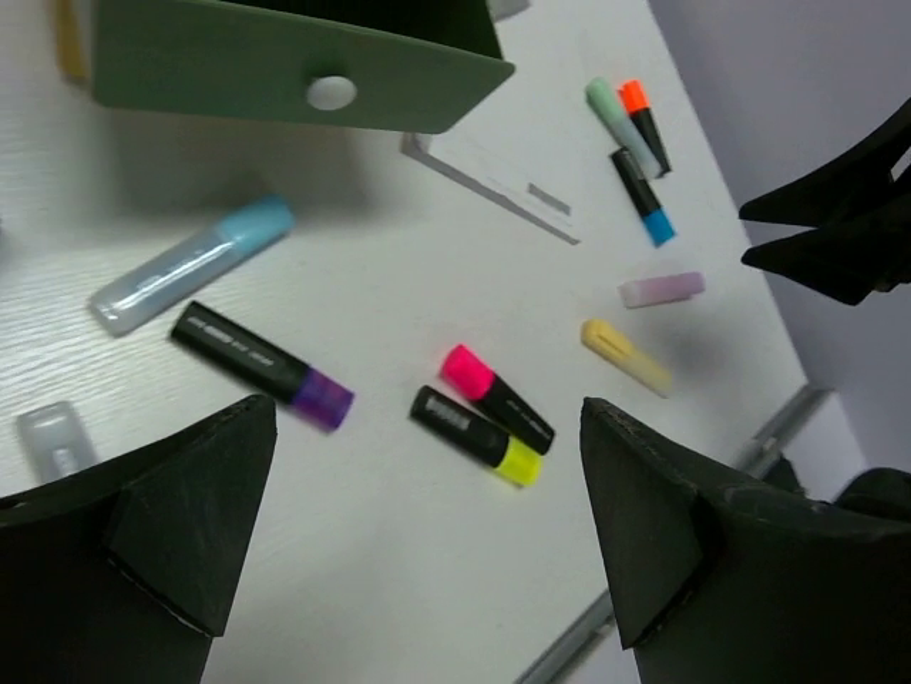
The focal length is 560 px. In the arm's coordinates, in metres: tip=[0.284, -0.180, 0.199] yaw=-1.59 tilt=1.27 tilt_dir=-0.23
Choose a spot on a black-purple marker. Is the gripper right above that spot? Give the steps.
Black-purple marker: pixel (262, 368)
Going straight down, the gripper lands at: (238, 470)
Offset right in the picture ≈ 0.003 m
Offset up in the picture ≈ 0.053 m
Picture right, in the arm's axes = (cos(yaw), sin(yaw)) = (cos(-1.59), sin(-1.59)) = (-0.019, -1.000)
Picture up, in the arm's axes = (-sin(yaw), cos(yaw)) = (1.000, -0.019)
Move = offset right * picture right + offset up * picture up = 0.003 * (-0.019, -1.000) + 0.053 * (1.000, -0.019) = (0.053, -0.004) m
Target = tip + move = (0.284, -0.180) + (0.053, -0.004) = (0.337, -0.184) m
Distance to move = sqrt(0.053^2 + (-0.004)^2) = 0.053 m
Lined up (within 0.02 m)? 0.053 >= 0.02, so no
